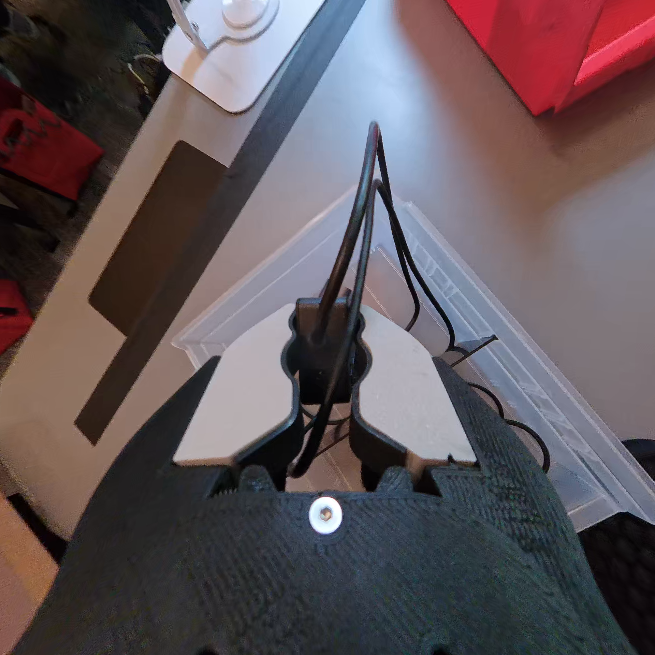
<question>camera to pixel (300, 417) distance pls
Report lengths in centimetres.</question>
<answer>I'd estimate 8.1 centimetres.</answer>
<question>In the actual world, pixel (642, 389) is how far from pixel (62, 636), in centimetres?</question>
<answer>Looks like 36.4 centimetres.</answer>
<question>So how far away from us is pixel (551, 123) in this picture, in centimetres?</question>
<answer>That's 26.0 centimetres.</answer>
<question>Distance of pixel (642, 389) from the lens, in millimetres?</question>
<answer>Estimated at 235 millimetres.</answer>
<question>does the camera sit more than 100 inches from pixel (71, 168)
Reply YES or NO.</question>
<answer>NO</answer>
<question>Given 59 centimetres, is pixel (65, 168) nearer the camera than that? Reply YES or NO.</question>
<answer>NO</answer>
